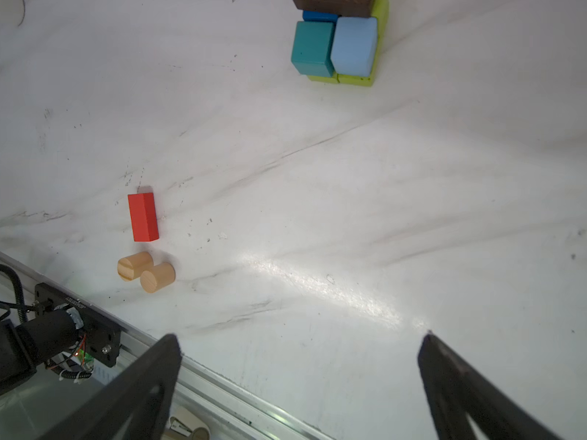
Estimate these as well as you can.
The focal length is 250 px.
Operator: alignment move for the teal cube at (310,49)?
Robot: 1.2 cm right and 10.6 cm up
Operator: Euclidean distance, fingertips → the blue cube at (354,48)?
Robot: 19.6 cm
